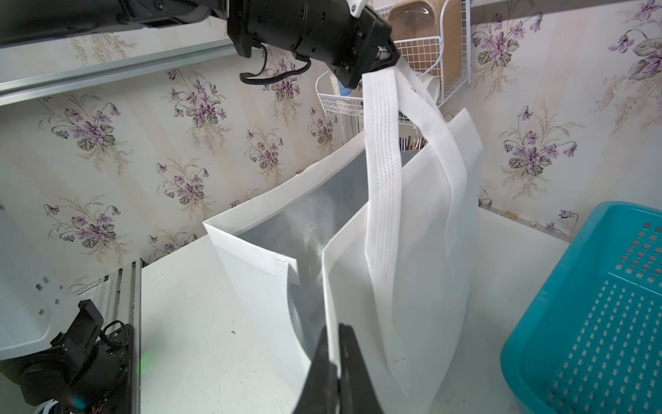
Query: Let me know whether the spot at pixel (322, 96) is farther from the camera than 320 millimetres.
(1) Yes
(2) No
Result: (1)
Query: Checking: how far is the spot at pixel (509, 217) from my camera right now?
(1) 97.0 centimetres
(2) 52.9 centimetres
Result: (2)
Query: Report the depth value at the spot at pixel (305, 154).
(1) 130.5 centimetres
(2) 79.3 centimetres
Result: (2)
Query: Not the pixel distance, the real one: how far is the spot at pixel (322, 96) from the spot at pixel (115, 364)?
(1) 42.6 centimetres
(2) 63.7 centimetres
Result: (2)
